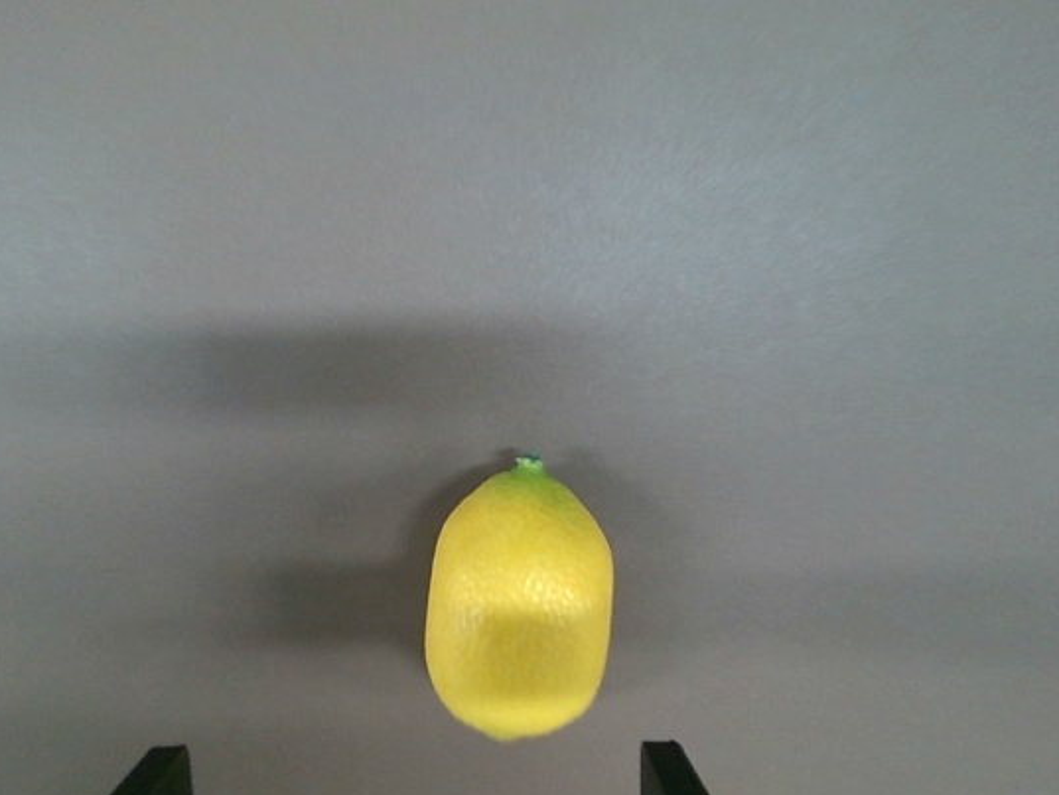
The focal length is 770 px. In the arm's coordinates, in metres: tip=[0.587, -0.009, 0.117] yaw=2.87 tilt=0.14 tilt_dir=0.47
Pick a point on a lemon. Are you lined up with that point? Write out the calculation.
Lemon: at (521, 600)
Going straight down, the gripper lands at: (457, 617)
Offset right in the picture ~ 0.020 m
Offset up in the picture ~ 0.007 m
Picture right, in the arm's axes = (cos(yaw), sin(yaw)) = (cos(2.87), sin(2.87)) = (-0.963, 0.268)
Picture up, in the arm's axes = (-sin(yaw), cos(yaw)) = (-0.268, -0.963)
Move = offset right * picture right + offset up * picture up = 0.020 * (-0.963, 0.268) + 0.007 * (-0.268, -0.963) = (-0.021, -0.001) m
Target = tip + move = (0.587, -0.009) + (-0.021, -0.001) = (0.566, -0.010) m
Distance to move = sqrt((-0.021)**2 + (-0.001)**2) = 0.021 m
Lined up (within 0.02 m)? 0.021 >= 0.02, so no
